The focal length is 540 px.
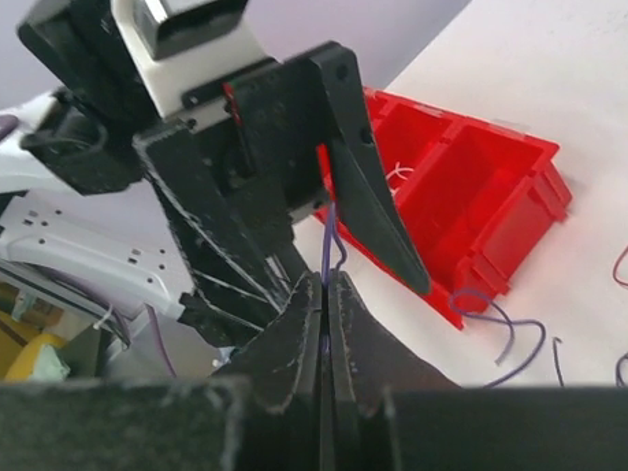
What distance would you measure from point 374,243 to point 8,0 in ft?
2.07

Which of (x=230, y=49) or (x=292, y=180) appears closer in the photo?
(x=230, y=49)

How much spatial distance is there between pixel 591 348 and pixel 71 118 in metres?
0.42

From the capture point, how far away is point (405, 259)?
257mm

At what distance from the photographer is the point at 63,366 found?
931mm

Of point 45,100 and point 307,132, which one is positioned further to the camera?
point 45,100

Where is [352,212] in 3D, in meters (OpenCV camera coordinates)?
(0.020, -0.012, 0.277)

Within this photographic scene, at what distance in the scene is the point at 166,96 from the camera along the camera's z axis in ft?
0.77

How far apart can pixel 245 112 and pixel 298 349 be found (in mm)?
170

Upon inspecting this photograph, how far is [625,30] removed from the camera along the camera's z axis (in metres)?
0.57

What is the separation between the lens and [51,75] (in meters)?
0.71

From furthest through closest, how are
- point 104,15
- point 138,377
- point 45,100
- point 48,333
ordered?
point 48,333 > point 138,377 > point 45,100 > point 104,15

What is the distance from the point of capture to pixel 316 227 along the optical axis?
744mm

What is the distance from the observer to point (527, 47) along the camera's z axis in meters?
0.66

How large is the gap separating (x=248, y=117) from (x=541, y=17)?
1.908ft

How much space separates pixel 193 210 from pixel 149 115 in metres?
0.12

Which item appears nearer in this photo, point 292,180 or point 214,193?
point 214,193

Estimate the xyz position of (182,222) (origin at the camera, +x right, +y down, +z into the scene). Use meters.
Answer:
(-0.059, -0.006, 0.244)

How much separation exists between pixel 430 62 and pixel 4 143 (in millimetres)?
590

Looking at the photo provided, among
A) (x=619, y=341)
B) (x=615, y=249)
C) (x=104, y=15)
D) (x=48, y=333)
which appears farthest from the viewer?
(x=48, y=333)

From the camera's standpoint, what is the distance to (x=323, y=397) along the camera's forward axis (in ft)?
0.26

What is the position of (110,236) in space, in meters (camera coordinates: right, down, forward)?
(-0.209, 0.000, 0.553)

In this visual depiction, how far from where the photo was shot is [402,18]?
33.52 inches
